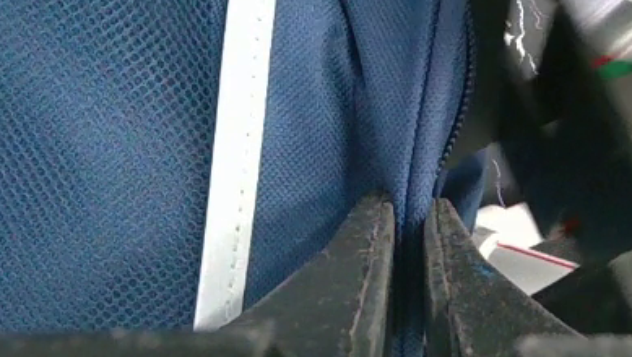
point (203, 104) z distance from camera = 5.6 in
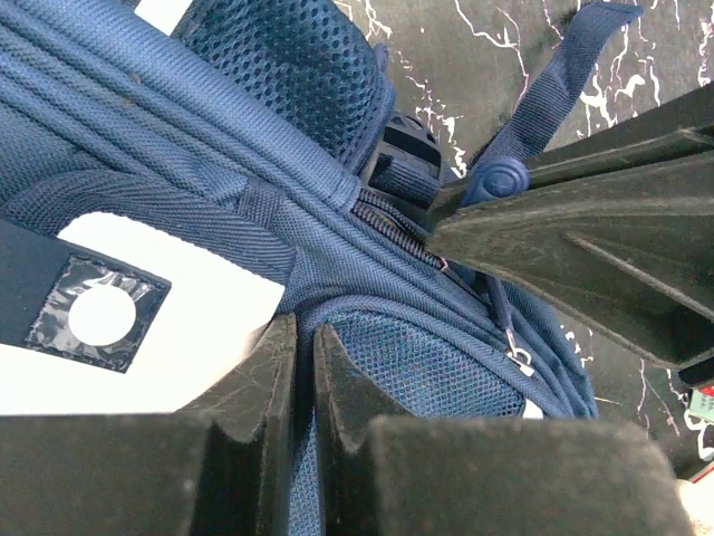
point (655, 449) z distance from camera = 1.4 in
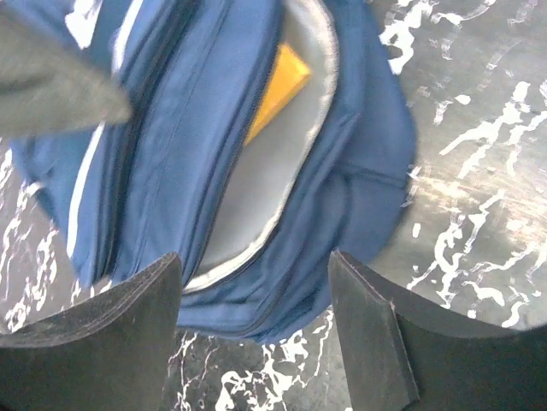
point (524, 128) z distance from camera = 9.5 in
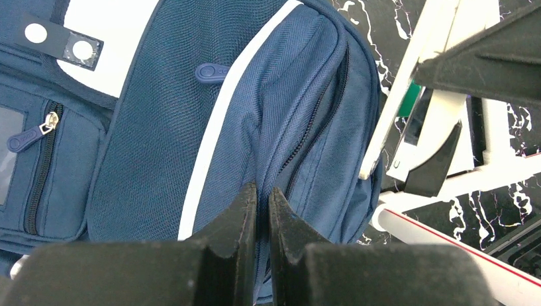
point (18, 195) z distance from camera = 8.8 in
